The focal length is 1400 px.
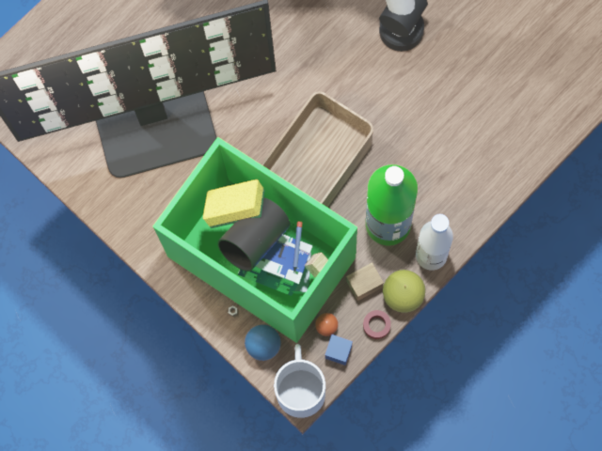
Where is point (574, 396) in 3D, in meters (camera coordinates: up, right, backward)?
(-0.391, 0.622, -3.194)

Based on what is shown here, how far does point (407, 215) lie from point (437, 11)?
0.509 meters

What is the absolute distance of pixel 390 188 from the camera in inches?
94.98

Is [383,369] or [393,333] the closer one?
[393,333]

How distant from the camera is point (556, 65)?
2.767 metres

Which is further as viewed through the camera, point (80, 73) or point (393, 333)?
point (393, 333)

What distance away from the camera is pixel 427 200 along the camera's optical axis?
8.860 ft

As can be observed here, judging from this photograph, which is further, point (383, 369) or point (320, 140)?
point (383, 369)

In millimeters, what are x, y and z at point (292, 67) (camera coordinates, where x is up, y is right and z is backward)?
(314, -18, -2780)

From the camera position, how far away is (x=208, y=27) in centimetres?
237.1

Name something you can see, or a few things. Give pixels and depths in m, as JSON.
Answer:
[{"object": "block", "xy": [364, 281], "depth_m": 2.622}, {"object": "mug", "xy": [254, 237], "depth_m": 2.472}]

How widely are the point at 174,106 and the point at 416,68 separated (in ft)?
1.583

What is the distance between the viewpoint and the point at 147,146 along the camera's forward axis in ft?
8.970

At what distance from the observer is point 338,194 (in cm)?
270.8

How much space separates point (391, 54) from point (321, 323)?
571mm

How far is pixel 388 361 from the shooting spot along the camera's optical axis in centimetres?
322.7

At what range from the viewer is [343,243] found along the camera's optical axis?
8.054 feet

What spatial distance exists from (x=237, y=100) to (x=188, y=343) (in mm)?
725
